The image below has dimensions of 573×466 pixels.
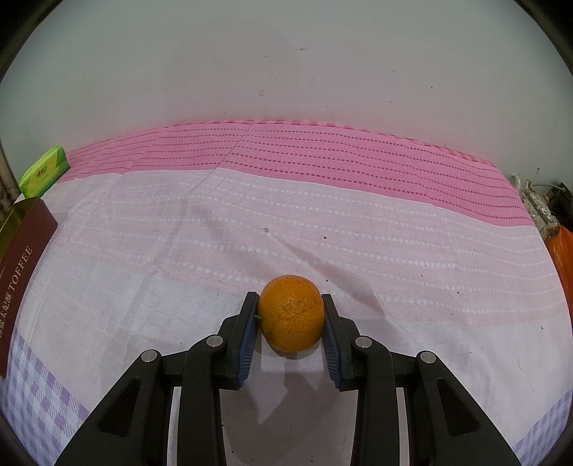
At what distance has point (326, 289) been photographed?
134mm

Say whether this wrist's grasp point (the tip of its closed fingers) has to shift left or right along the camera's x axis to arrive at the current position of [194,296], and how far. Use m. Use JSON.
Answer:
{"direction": "left", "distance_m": 0.059}

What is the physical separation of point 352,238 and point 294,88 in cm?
24.6

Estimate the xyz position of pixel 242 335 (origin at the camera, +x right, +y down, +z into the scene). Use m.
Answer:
(-0.018, 0.037, 0.081)

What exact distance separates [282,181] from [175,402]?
195 millimetres

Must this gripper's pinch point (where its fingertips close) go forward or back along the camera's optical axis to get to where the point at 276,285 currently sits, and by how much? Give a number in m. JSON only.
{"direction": "back", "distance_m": 0.027}

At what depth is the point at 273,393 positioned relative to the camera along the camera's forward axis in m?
0.09

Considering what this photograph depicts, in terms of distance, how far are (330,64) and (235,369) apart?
343 mm

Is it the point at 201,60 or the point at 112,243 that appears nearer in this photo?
the point at 112,243

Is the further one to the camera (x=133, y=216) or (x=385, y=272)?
(x=133, y=216)

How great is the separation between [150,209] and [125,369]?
142 millimetres

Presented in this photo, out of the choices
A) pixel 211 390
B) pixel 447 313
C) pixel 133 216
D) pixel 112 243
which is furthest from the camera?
pixel 133 216

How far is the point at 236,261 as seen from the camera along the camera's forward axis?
14.4 cm

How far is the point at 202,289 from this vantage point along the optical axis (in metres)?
0.13

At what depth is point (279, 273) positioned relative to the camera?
14.0 cm

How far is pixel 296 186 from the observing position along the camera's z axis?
0.657ft

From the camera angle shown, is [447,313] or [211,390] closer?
[211,390]

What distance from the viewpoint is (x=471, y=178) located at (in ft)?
0.75

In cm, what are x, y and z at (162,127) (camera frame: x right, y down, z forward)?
(-22.9, -21.0, 31.9)

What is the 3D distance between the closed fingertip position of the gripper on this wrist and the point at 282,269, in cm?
2.3

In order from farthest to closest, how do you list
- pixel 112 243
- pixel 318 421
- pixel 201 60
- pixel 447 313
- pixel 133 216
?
1. pixel 201 60
2. pixel 133 216
3. pixel 112 243
4. pixel 447 313
5. pixel 318 421

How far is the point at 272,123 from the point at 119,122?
33.2 cm

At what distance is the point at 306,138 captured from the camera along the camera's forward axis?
10.38 inches

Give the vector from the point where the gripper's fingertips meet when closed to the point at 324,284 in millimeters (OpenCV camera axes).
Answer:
(23, -10, 7)

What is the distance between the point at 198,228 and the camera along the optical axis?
6.24 inches

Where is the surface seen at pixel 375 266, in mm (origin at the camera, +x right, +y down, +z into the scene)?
(62, 17, 146)
